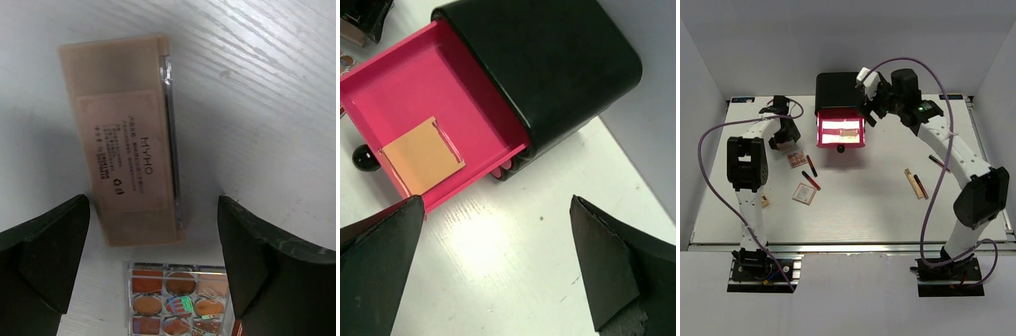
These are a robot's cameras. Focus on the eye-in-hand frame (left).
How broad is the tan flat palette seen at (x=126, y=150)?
4.4 centimetres

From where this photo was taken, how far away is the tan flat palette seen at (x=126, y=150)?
13.0 centimetres

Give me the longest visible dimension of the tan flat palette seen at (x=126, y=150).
10.5 centimetres

